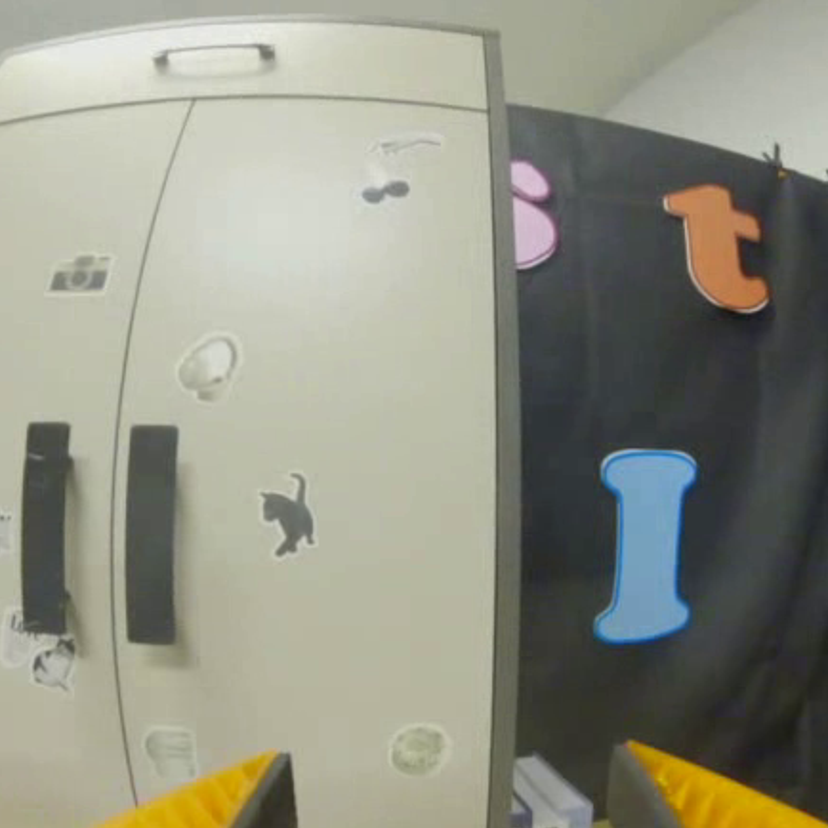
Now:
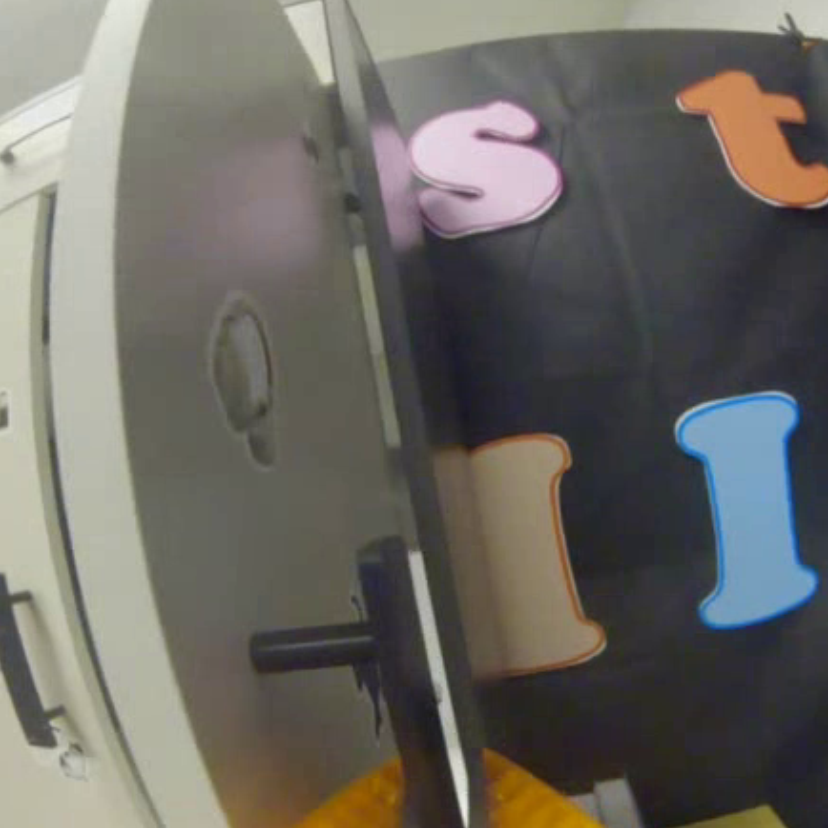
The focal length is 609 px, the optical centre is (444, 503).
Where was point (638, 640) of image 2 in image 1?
[541, 641]
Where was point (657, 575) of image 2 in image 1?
[564, 588]
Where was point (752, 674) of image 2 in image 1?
[626, 689]
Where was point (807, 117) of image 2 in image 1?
[761, 237]
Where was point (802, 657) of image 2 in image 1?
[667, 680]
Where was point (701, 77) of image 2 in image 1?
[688, 184]
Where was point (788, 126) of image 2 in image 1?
[744, 242]
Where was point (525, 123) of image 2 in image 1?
[540, 186]
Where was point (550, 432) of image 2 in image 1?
hidden
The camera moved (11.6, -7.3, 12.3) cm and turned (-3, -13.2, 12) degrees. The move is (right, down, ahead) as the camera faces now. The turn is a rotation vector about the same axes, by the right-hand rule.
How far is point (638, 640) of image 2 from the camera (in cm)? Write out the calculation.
Same point in image 1: (541, 641)
Lens distortion: too large to triangulate
Depth by eye ≈ 65.9 cm
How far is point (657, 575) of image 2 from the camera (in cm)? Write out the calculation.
Same point in image 1: (564, 588)
Lens distortion: too large to triangulate
Depth by eye ≈ 64.4 cm
